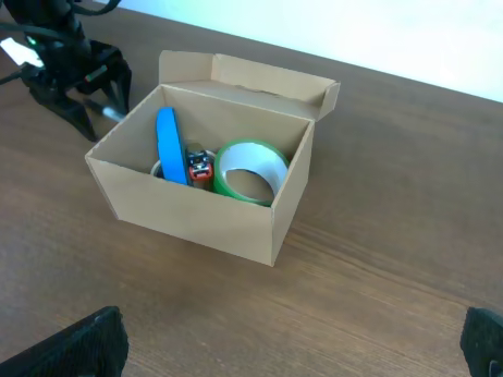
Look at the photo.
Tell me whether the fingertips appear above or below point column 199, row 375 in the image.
above
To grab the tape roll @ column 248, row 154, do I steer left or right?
left
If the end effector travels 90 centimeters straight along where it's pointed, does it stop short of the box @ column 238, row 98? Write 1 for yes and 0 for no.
0
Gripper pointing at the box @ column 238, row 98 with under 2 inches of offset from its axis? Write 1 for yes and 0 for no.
0
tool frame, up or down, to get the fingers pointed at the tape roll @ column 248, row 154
down
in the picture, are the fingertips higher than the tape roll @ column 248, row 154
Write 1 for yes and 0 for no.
0
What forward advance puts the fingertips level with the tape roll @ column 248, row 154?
0.327 meters
